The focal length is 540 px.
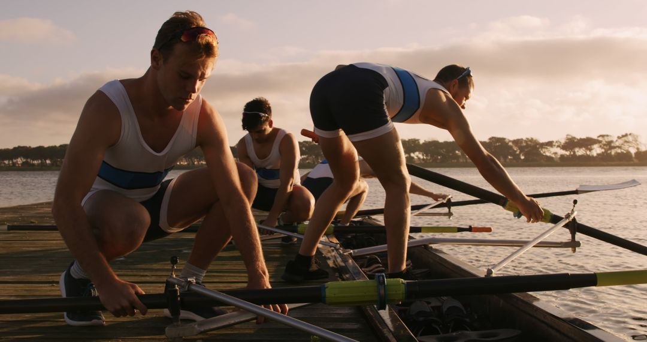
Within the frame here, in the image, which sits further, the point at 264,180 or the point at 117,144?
the point at 264,180

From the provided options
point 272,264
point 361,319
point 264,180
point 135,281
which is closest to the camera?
point 361,319

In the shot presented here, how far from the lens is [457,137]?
381 cm

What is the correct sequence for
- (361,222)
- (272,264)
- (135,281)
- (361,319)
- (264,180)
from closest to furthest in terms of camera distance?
(361,319) → (135,281) → (272,264) → (264,180) → (361,222)

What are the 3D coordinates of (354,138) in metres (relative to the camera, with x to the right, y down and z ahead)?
(0.21, -0.22, 3.72)

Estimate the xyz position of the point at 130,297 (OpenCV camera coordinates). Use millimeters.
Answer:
(-829, 545, 2338)

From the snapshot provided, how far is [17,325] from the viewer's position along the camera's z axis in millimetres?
3186

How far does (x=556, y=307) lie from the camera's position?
133 inches

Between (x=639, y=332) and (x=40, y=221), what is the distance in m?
10.1

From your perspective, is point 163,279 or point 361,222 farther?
point 361,222

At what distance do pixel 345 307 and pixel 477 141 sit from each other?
1471 mm

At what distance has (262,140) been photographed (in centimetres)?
675

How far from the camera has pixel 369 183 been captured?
44.1 metres

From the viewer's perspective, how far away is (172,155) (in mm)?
3236

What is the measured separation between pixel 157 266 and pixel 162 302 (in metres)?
3.09

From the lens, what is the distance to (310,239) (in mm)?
4430

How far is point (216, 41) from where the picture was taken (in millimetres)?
2832

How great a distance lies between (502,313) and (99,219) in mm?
2853

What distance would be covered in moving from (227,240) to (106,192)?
0.76 m

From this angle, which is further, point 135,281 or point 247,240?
point 135,281

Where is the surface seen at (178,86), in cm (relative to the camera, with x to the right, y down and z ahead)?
(-73, -43, 275)

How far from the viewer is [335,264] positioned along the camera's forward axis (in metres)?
5.46

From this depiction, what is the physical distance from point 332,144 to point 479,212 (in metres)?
15.5
